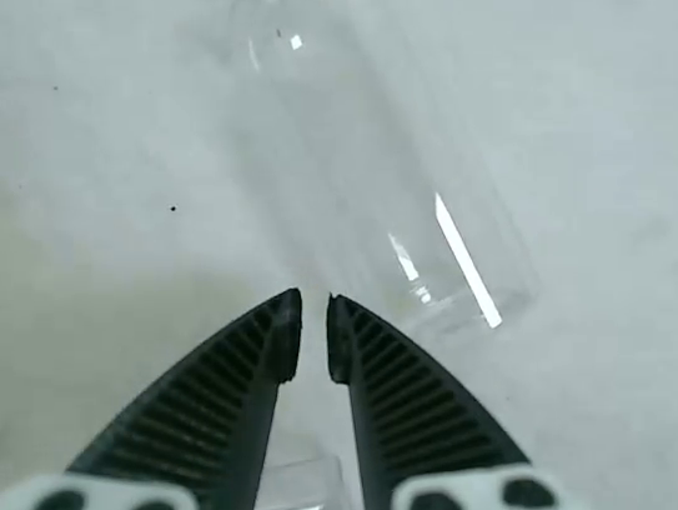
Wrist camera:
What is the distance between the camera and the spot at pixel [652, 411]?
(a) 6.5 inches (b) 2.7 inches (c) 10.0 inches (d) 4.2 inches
(a)
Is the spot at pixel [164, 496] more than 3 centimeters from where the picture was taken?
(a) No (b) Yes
(b)
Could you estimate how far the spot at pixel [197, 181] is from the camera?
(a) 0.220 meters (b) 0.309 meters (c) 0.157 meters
(c)
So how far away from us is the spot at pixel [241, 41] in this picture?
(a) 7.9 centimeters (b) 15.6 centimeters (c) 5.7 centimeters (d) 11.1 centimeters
(b)
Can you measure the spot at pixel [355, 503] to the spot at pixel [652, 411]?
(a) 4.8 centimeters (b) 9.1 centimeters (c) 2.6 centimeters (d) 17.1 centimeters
(b)
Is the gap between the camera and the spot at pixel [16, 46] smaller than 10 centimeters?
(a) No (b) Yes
(a)
